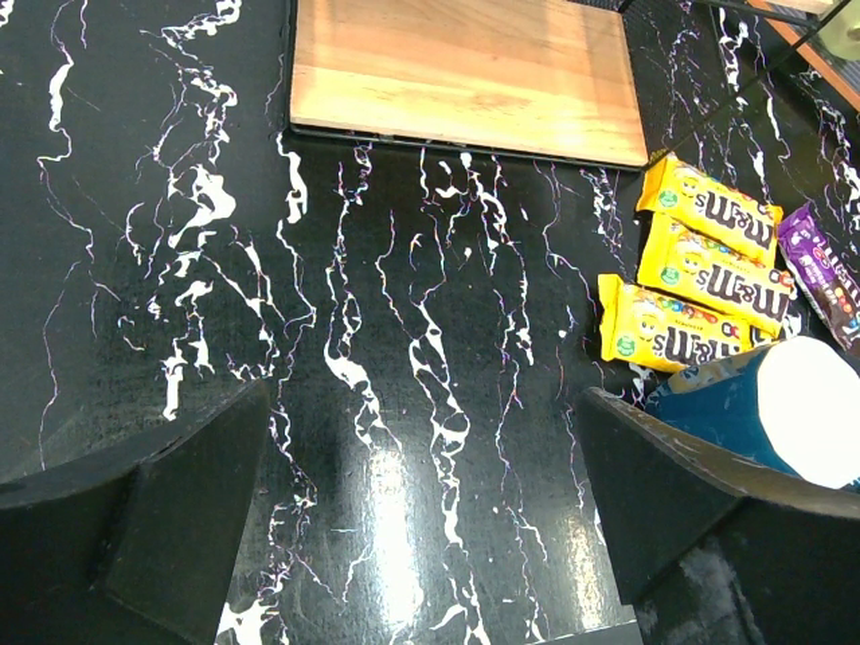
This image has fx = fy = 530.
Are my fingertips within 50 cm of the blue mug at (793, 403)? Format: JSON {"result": true}
